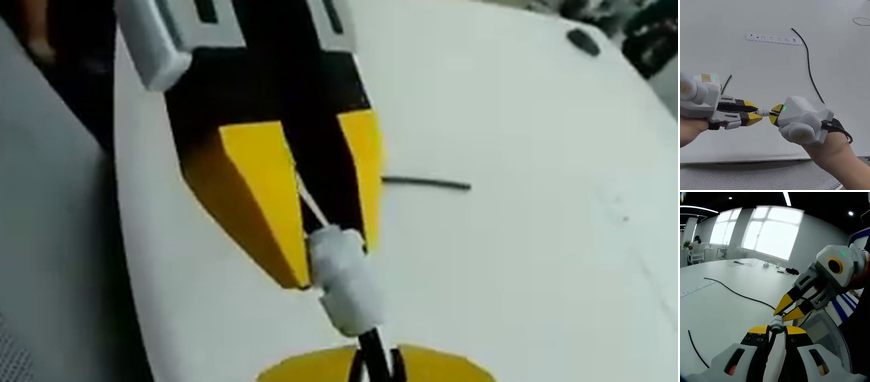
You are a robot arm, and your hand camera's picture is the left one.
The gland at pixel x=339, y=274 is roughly 17 mm across.
